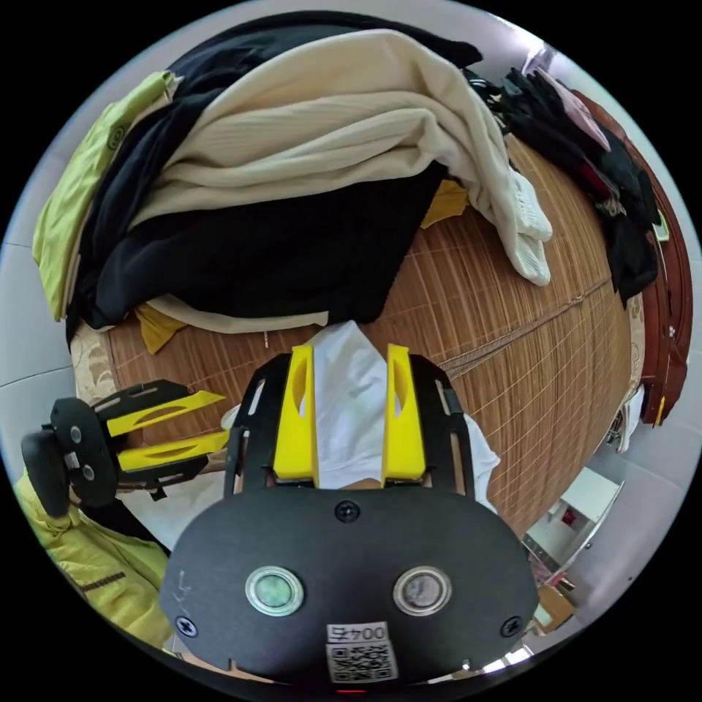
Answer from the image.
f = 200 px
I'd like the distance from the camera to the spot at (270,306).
~0.175 metres
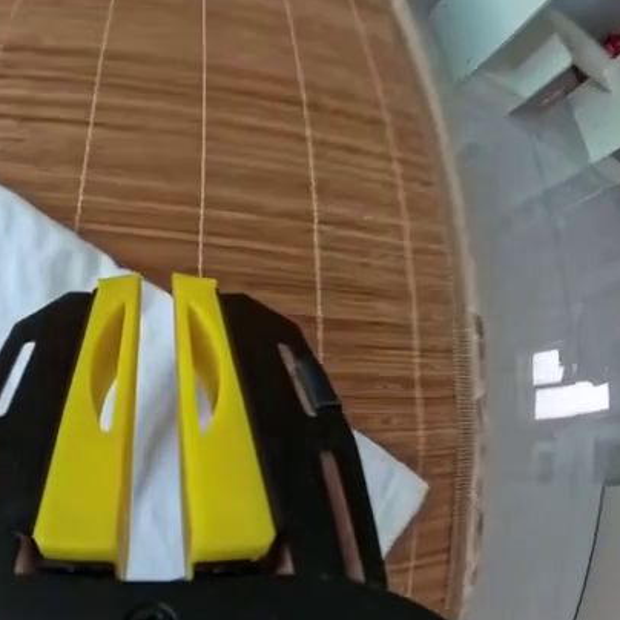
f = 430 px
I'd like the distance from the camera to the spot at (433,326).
~0.280 metres
